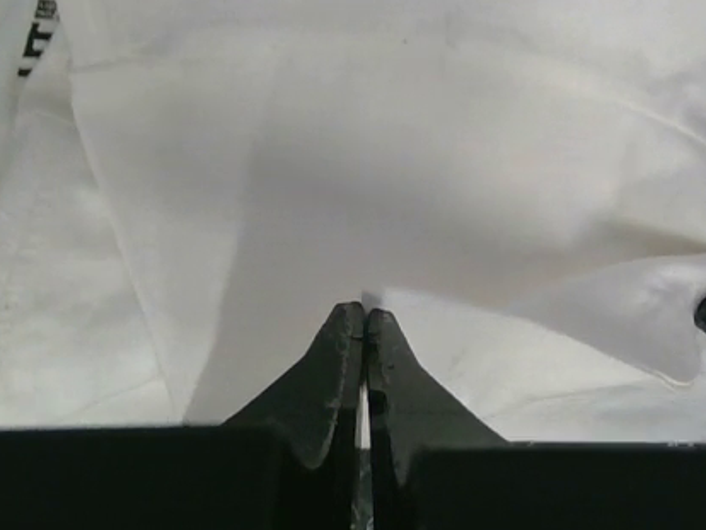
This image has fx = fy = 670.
The spot at pixel 311,500 vs the spot at pixel 529,295: is the first one farther from the camera? (yes/no)
No.

Is the spot at pixel 631,225 more remote from the camera than the spot at pixel 398,449? (yes/no)
Yes.

Find the depth of the spot at pixel 382,53. In centimeters, please. Digits only.
18.6

Along the viewing direction, how far away is the spot at pixel 352,348 (centimeters)? Digits only.
11.6

